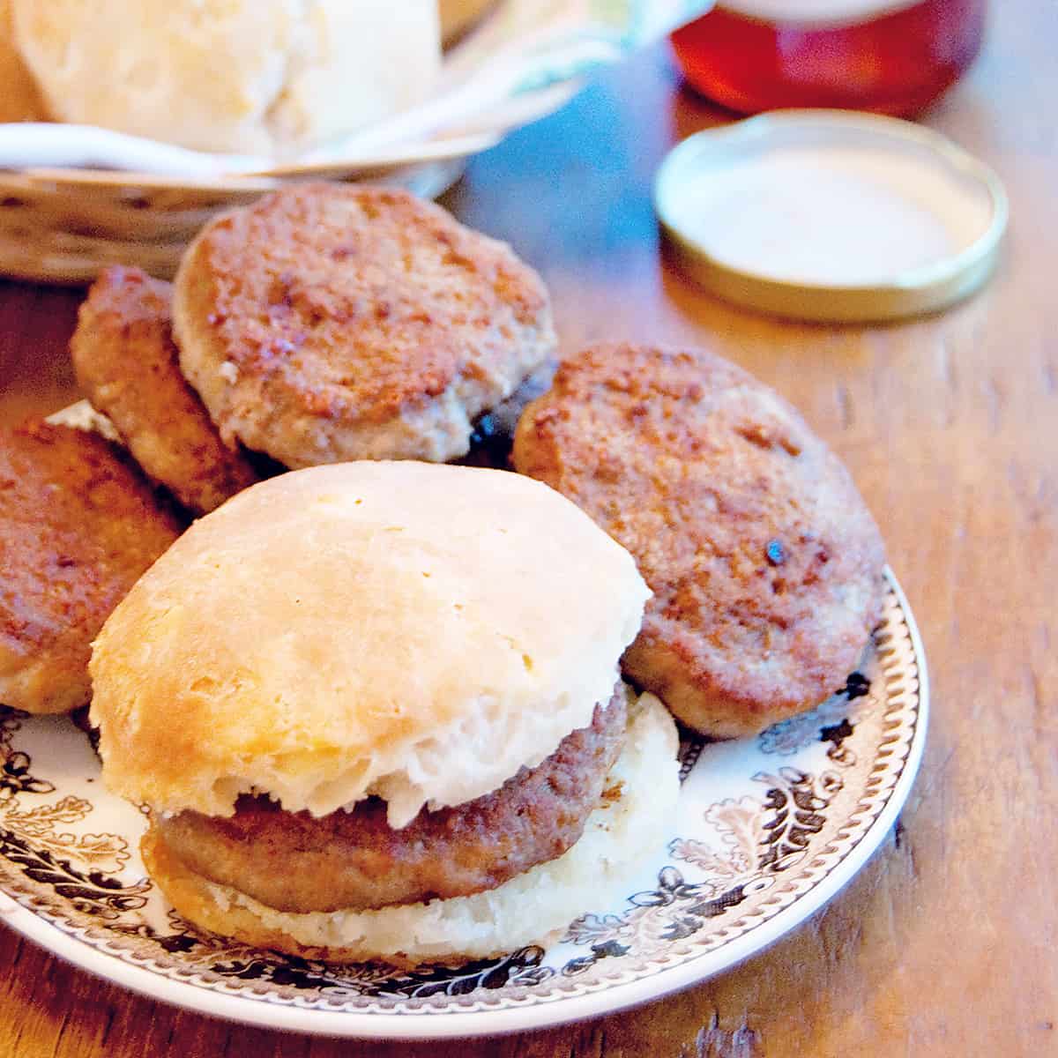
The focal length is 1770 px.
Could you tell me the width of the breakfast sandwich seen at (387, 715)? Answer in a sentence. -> The width of the breakfast sandwich seen at (387, 715) is 7.6 cm.
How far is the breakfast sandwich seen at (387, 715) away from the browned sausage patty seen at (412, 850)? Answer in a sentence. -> Taking depth into account, the breakfast sandwich seen at (387, 715) and the browned sausage patty seen at (412, 850) are 2.2 cm apart.
